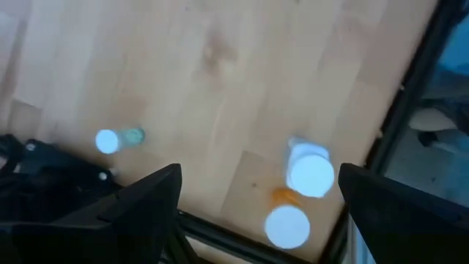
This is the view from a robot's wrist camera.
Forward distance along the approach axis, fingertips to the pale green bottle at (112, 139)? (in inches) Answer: About 5.6 inches along the axis.
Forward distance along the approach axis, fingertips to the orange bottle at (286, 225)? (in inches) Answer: About 3.8 inches along the axis.
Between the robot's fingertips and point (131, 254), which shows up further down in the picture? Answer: Point (131, 254) is further down in the picture.
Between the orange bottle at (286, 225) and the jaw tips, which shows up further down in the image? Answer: In the image, the orange bottle at (286, 225) appears further down.
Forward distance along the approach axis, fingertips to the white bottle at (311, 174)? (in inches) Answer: About 3.7 inches along the axis.
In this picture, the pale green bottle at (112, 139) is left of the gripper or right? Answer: My answer: left.
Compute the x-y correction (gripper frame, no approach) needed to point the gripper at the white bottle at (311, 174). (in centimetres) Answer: The alignment correction needed for the white bottle at (311, 174) in gripper coordinates is 5.8 centimetres right and 5.2 centimetres down.
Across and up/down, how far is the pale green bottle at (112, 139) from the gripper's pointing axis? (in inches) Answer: It's 5.7 inches left and 1.5 inches down in the gripper's frame.
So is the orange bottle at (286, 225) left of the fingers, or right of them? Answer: right
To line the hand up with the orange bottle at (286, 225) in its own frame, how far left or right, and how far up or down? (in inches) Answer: The alignment correction needed for the orange bottle at (286, 225) in the tool frame is 1.6 inches right and 4.4 inches down.
